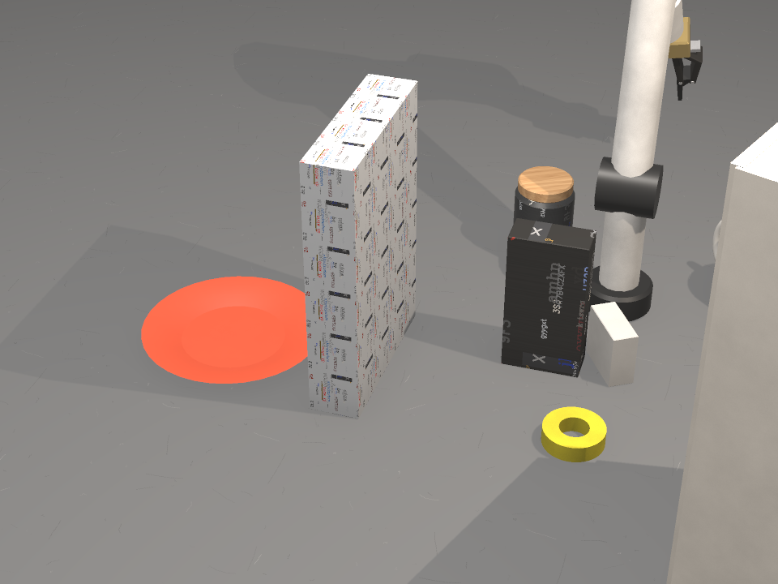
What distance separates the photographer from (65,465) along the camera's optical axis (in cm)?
147.2

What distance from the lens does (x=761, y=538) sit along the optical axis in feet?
3.795

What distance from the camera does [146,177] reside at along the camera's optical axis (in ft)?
6.410

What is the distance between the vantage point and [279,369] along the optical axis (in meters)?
1.577

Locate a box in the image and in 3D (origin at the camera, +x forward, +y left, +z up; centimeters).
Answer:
(612, 344), at (154.4, -24.0, -5.6)

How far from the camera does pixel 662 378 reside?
1588 millimetres

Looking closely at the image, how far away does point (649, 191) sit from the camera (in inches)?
62.09

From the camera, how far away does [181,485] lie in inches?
56.94

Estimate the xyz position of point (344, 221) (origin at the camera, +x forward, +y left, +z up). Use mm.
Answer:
(1394, 44, 68)

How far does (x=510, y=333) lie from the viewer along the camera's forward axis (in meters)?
1.582

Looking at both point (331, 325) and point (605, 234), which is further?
point (605, 234)

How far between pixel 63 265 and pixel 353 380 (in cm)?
47.3

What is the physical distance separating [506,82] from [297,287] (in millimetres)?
622

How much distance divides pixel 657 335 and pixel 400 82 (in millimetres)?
427

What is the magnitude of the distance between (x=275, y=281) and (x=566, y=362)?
37.0 centimetres

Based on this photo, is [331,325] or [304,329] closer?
[331,325]

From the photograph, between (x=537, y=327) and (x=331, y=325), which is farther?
(x=537, y=327)

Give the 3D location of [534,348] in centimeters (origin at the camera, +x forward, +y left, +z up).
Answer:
(158.4, -16.1, -6.2)
